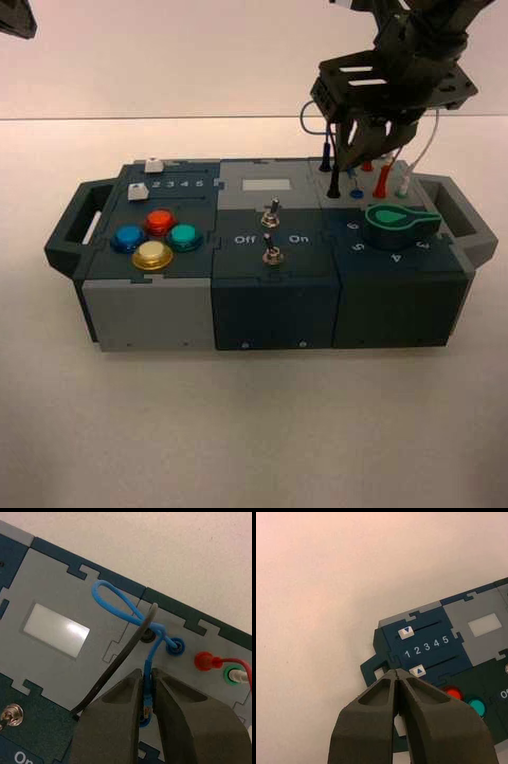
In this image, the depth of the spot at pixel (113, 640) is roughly seventeen centimetres.
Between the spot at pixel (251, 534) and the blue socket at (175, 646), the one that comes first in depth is the blue socket at (175, 646).
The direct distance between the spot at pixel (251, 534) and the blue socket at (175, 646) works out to eighteen centimetres.
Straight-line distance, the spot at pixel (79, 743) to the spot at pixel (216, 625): thirteen centimetres.
